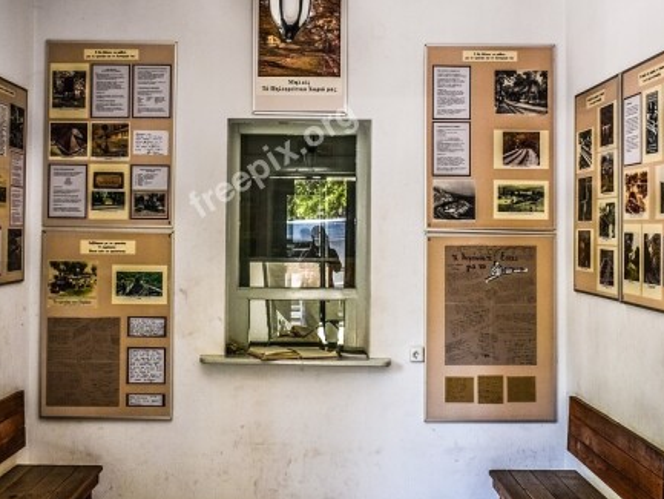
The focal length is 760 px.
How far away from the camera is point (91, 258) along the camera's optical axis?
462cm

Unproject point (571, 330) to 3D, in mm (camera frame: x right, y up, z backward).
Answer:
(1416, -478, -4576)

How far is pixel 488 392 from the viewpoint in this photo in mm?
4669

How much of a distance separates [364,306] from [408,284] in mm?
311

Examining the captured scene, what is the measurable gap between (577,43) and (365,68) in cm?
125

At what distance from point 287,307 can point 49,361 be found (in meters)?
1.47

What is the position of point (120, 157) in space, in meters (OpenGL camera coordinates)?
(-1.29, 0.56, -4.60)

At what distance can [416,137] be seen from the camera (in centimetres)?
465

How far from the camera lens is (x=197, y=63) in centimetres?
460

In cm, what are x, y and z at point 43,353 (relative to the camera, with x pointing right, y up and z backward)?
(-175, -63, -462)

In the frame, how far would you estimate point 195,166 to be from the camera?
15.1ft

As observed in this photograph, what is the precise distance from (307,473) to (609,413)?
179cm

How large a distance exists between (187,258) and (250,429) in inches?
43.1

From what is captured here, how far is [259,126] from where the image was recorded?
185 inches

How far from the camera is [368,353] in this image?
468 cm

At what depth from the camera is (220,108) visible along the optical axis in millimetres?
4612

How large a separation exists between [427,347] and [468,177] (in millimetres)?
1065

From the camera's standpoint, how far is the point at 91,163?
4.59 metres
